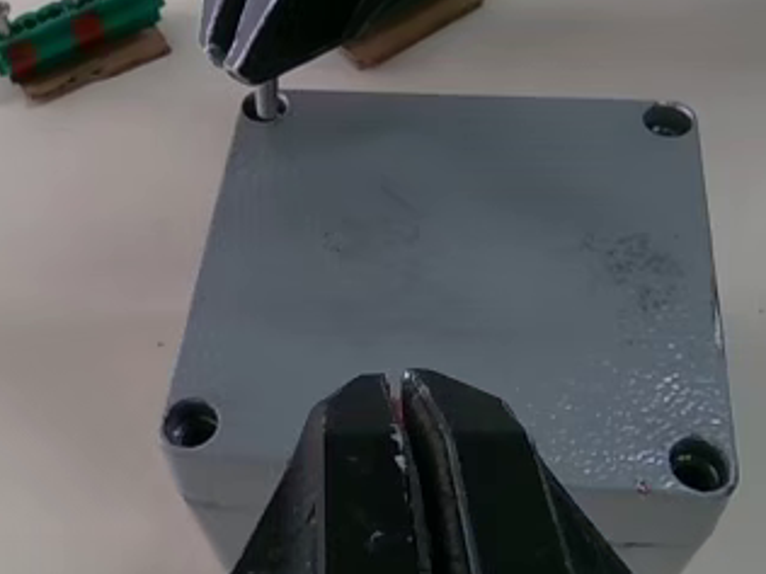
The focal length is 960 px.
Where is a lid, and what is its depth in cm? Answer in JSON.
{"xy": [461, 267], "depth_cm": 13.8}
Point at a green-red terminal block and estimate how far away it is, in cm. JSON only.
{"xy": [78, 23], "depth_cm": 25.9}
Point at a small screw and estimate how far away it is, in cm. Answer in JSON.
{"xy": [263, 102], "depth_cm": 15.4}
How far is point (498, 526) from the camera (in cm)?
6.8
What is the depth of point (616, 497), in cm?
11.6
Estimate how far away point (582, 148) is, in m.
0.15
